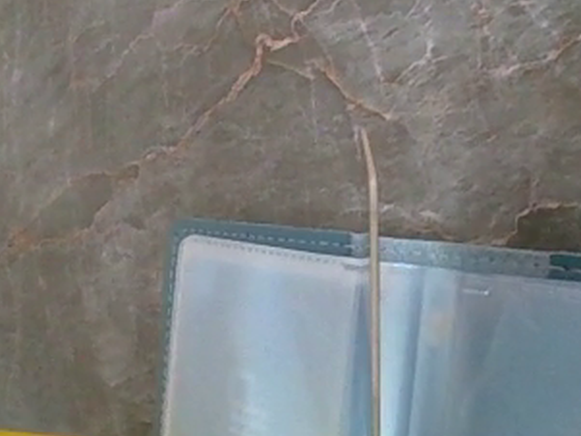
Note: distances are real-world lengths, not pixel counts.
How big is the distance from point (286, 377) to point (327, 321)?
16 mm

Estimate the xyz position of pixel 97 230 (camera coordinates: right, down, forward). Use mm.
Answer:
(-55, 4, 225)

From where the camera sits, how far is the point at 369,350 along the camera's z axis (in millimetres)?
135

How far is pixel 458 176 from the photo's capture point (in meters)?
0.137

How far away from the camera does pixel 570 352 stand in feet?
0.370

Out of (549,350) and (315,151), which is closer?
(549,350)

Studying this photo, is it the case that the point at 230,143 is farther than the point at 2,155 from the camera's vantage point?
No

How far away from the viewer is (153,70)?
0.211m

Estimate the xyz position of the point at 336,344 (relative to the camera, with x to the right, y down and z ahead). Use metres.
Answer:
(0.009, 0.024, 0.142)

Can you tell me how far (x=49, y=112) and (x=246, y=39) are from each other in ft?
0.307

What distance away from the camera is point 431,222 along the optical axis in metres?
0.140

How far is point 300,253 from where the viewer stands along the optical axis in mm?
158

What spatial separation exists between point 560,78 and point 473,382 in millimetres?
54

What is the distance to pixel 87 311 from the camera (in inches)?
8.85

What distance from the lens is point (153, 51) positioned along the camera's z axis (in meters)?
0.211

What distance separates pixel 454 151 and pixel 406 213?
1.6 centimetres

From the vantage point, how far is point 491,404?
121 millimetres

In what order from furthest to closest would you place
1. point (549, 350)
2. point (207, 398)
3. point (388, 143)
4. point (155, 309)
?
point (155, 309) > point (207, 398) > point (388, 143) > point (549, 350)

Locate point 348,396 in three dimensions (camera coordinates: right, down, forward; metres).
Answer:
(0.011, 0.033, 0.138)

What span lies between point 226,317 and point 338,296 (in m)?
0.036

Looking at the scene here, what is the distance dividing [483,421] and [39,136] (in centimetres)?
18.3

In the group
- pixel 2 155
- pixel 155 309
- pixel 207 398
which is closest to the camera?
pixel 207 398

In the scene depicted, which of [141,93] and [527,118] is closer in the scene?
[527,118]
